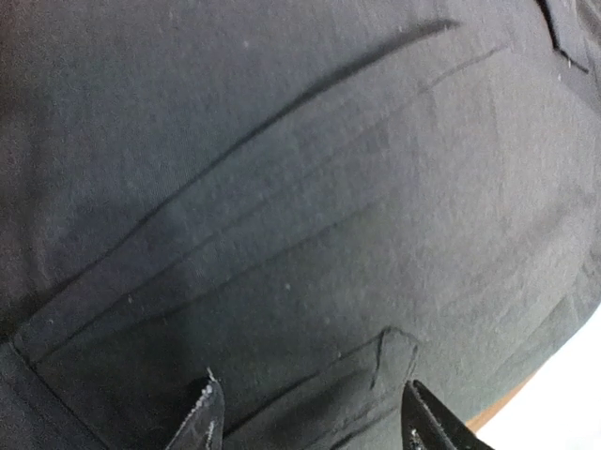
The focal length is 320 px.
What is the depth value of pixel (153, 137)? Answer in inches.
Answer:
The camera is 3.1 inches from pixel (153, 137).
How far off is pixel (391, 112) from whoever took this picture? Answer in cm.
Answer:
I'd say 10.4 centimeters.
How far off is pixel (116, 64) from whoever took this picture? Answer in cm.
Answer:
It's about 7.3 centimeters away.
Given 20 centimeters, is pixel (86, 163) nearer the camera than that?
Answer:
yes
